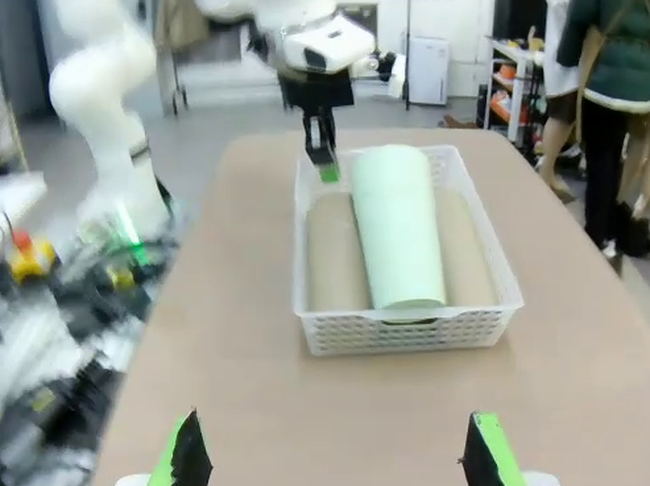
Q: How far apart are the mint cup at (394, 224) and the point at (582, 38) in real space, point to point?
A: about 67.4 inches
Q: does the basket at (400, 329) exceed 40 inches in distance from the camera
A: nope
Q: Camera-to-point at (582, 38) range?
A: about 62.8 inches
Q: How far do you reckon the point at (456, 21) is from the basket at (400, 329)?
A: about 150.7 inches
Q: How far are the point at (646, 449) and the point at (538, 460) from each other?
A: about 4.4 inches
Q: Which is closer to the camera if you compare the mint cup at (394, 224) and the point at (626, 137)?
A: the mint cup at (394, 224)
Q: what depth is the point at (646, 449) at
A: about 13.2 inches
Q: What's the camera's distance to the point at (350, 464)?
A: about 14.3 inches
